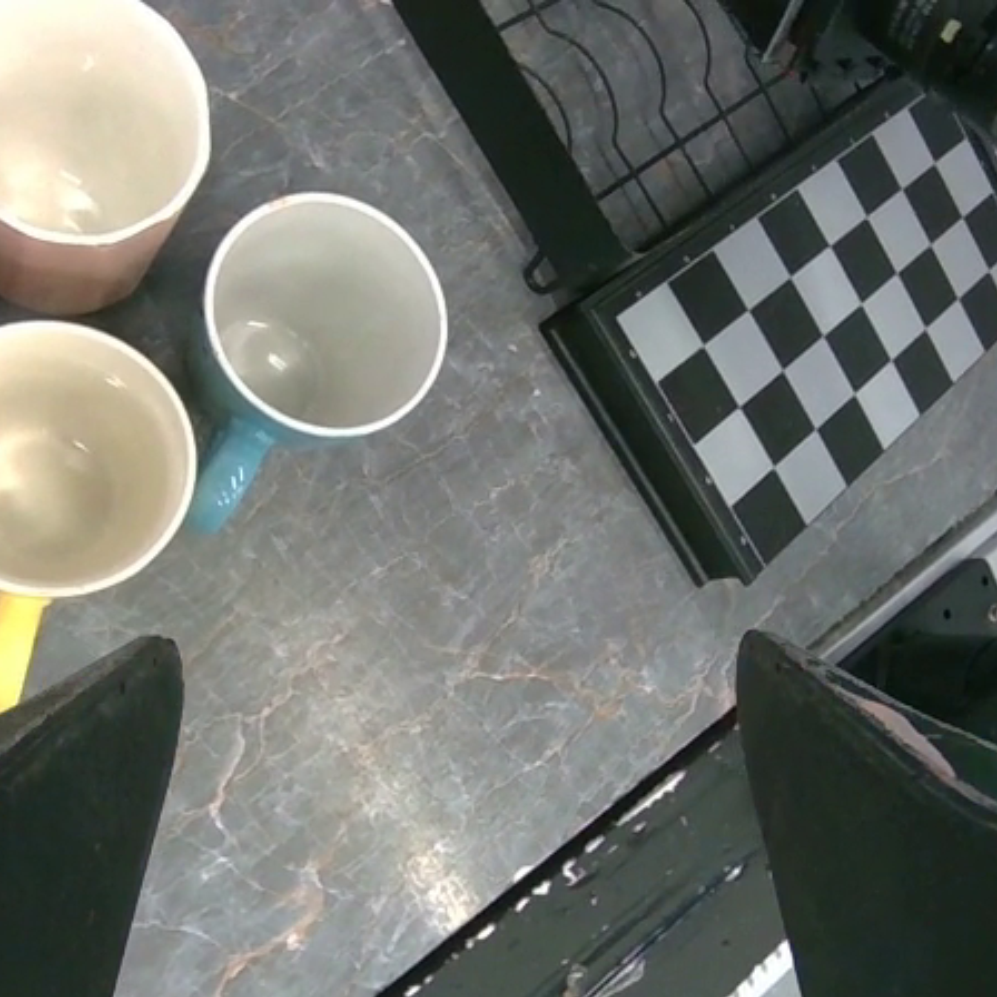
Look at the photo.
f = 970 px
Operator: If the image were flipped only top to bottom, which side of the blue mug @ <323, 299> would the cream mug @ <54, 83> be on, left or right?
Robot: left
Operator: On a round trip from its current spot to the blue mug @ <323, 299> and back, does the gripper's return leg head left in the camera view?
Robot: no
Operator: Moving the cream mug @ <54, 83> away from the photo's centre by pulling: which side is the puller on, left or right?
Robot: left
